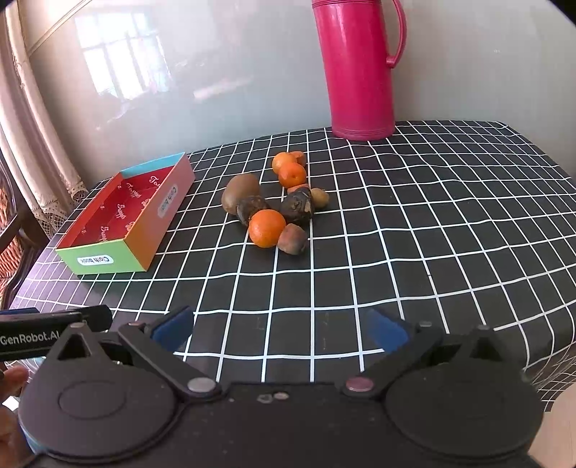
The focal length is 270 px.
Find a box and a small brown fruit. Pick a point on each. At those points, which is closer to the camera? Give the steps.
Box: pixel (99, 236), depth ≈ 40.2 cm
Small brown fruit: pixel (292, 241), depth ≈ 27.3 cm
Depths: 27.3 < 40.2
Closer: small brown fruit
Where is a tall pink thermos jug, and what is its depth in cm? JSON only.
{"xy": [359, 64], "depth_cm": 37.4}
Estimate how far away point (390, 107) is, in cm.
43.6
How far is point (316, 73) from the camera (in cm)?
48.2
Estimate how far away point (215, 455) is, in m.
0.04
